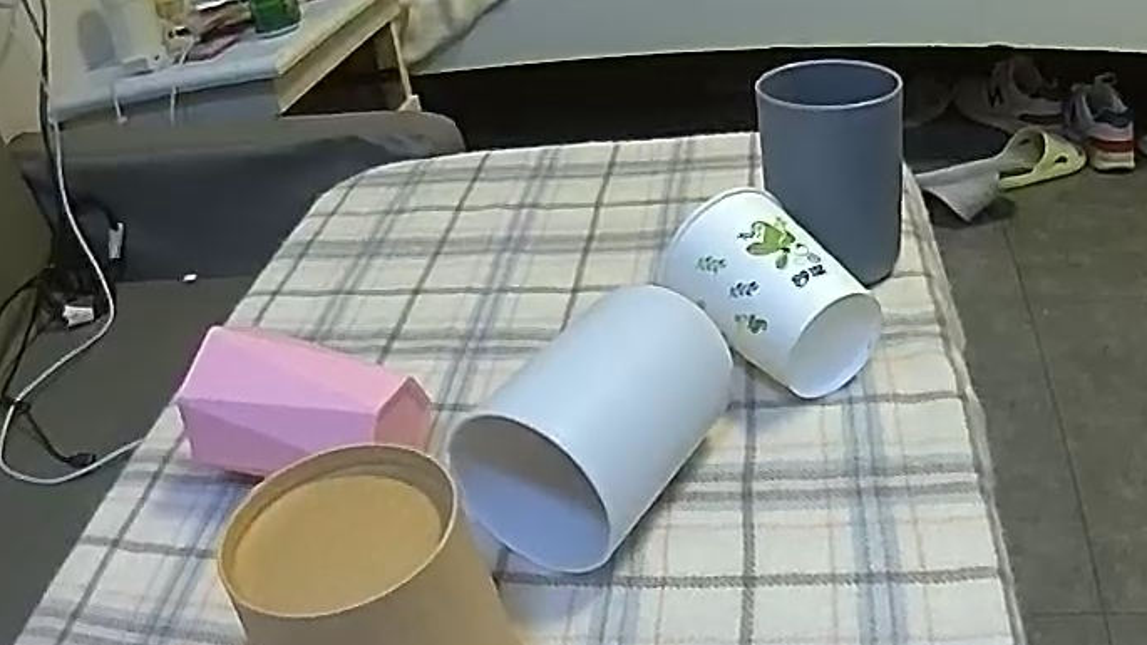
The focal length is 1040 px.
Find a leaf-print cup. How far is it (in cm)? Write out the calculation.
Pixel: (781, 294)
Edge pixels: (690, 213), (857, 376)
Size in pixels = sqrt((857 - 690)^2 + (376 - 213)^2) = 233 px
True size: about 10.2 cm
Distance from the camera = focal length * true size / size in pixels = 1040 * 10.2 / 233 = 45.5 cm
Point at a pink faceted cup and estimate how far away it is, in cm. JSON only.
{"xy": [295, 402], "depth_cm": 40.0}
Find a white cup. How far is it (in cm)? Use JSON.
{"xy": [596, 419], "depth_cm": 35.1}
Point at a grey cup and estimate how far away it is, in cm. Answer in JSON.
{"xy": [834, 159], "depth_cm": 46.4}
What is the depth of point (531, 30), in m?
1.625
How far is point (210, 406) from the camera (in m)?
0.405
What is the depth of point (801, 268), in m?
0.424
